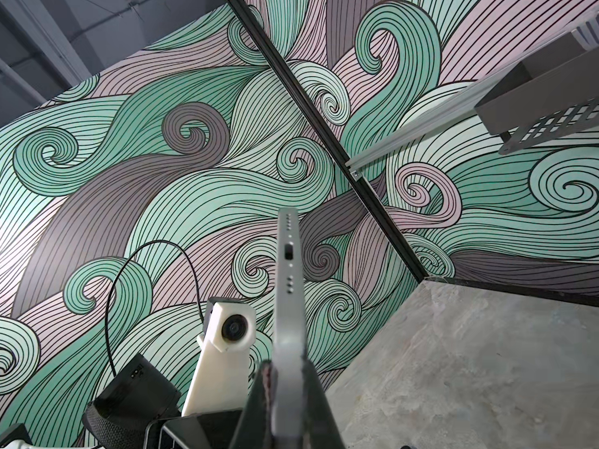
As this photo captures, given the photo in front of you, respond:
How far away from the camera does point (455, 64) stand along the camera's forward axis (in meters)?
0.458

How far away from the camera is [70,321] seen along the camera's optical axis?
590 millimetres

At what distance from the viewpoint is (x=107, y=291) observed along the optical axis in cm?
61.6

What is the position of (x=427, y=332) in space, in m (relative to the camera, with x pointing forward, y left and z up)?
(0.663, -0.297, -0.235)

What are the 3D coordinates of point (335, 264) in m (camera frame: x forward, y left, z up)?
(0.812, -0.102, -0.109)

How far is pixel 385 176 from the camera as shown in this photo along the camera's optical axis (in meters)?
0.751

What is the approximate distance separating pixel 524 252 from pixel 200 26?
0.927m

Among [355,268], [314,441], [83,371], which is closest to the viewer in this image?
[314,441]

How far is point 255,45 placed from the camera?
0.771 m

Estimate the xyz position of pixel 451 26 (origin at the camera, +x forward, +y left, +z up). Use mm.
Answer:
(431, -234, 288)

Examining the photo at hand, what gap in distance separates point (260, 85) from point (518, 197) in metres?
0.653

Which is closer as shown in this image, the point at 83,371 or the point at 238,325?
the point at 238,325

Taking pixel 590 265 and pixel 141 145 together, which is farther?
pixel 141 145

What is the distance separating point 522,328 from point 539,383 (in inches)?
4.24

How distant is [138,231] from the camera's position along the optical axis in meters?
0.646

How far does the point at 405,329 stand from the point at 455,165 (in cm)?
39.2

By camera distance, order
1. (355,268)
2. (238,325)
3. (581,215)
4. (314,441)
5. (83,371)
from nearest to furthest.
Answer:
(314,441), (238,325), (581,215), (83,371), (355,268)

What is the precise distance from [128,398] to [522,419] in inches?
20.26

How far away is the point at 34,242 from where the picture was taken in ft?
1.885

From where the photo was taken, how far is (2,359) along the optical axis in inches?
21.56

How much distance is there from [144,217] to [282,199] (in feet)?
1.166

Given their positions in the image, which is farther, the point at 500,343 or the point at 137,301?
the point at 137,301

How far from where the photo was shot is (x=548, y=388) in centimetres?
42.5
